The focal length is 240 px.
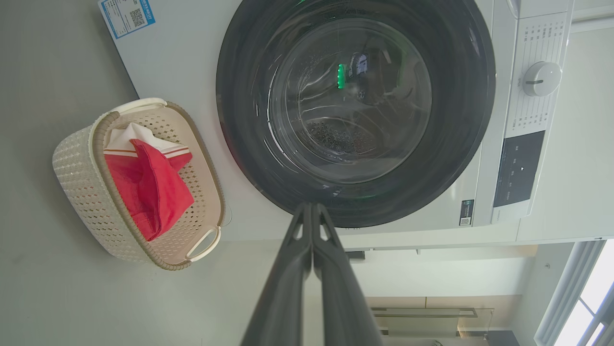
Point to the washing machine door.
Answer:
(354, 110)

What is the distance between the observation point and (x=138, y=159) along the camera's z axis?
37.1cm

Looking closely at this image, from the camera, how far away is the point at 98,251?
411 mm

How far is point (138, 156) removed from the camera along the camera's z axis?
0.369m

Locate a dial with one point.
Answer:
(541, 78)
